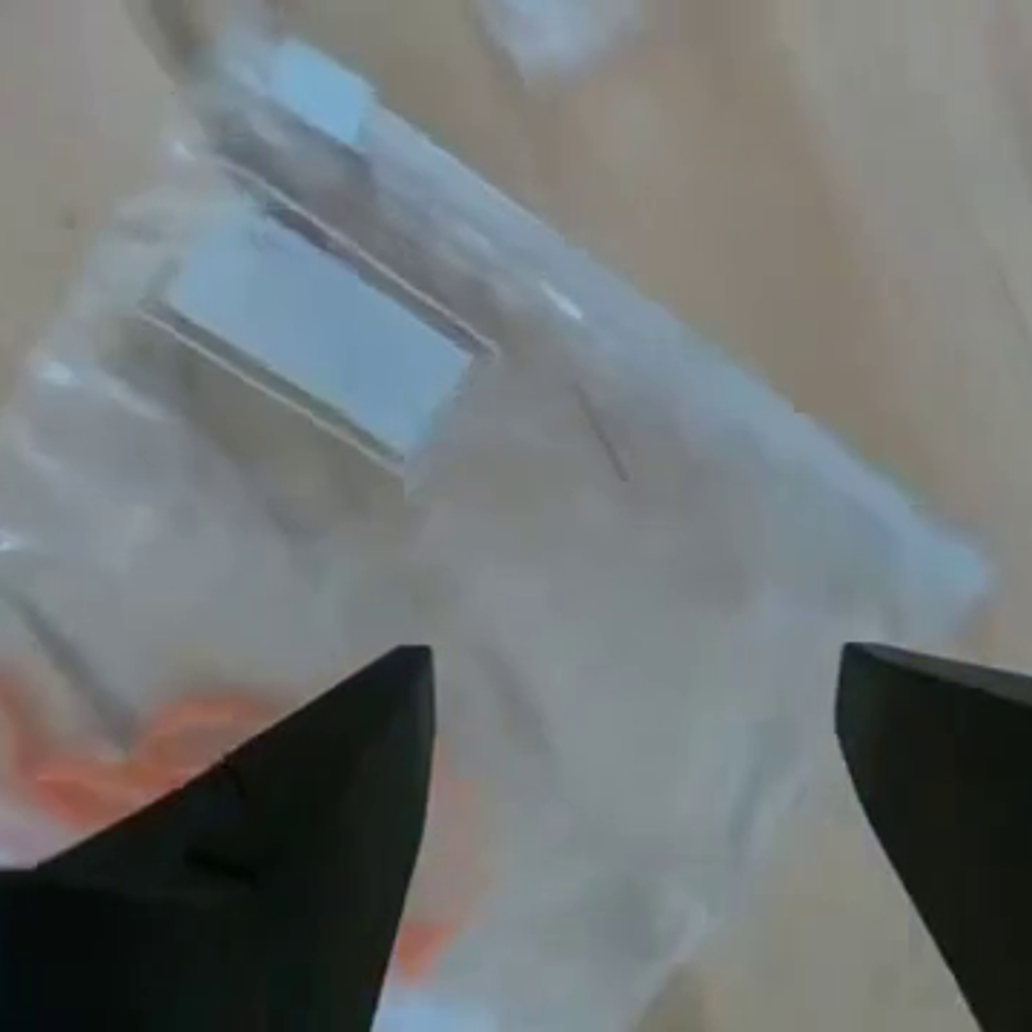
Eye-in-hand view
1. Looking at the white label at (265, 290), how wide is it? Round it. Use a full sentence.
From the image, the width of the white label at (265, 290) is estimated at 0.02m.
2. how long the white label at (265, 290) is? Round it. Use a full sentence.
The length of the white label at (265, 290) is about 0.05m.
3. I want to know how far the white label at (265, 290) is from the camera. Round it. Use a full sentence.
In this image, the depth of the white label at (265, 290) is roughly 0.15m.
